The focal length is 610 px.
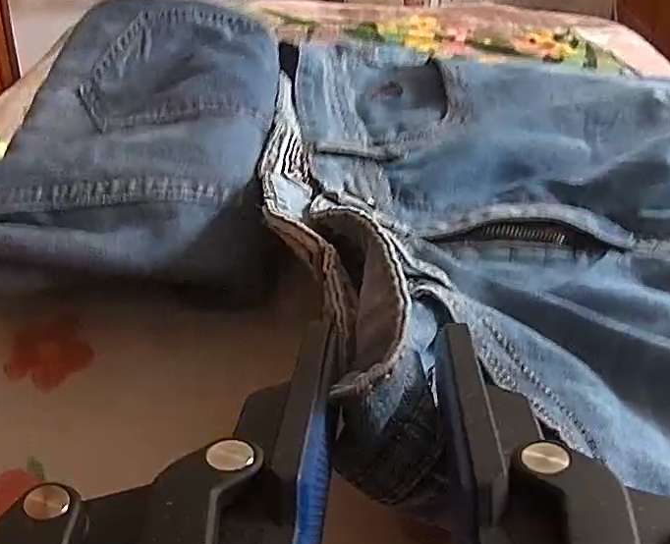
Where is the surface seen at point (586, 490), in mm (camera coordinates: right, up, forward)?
(31, -28, 68)

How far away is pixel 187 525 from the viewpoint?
6.7 centimetres

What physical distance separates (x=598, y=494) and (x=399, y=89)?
36.1 centimetres

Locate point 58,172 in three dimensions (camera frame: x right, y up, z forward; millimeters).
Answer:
(-117, 39, 234)

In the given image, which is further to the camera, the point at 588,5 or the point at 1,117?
the point at 588,5

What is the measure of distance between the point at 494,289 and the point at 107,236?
154mm

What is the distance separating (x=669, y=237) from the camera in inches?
11.19

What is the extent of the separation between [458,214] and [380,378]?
19.6 centimetres

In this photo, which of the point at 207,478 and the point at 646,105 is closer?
the point at 207,478

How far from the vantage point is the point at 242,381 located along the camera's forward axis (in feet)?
0.760

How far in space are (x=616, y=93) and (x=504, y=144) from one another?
11.1 cm

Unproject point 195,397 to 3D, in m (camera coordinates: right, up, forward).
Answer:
(-0.054, -0.048, 0.225)

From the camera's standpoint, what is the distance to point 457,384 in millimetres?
95

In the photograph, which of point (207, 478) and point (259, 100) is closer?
point (207, 478)

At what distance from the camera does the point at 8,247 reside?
0.678ft

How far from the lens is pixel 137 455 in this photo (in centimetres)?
20.3

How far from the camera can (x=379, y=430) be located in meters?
0.109

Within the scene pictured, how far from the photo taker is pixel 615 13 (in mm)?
1994

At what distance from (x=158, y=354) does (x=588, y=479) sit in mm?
199

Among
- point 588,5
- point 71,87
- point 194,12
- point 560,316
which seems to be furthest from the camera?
point 588,5

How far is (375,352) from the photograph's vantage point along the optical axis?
116 mm

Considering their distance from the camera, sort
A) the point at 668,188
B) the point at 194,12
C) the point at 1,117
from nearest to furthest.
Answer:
1. the point at 668,188
2. the point at 194,12
3. the point at 1,117

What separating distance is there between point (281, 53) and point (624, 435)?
1.079 feet
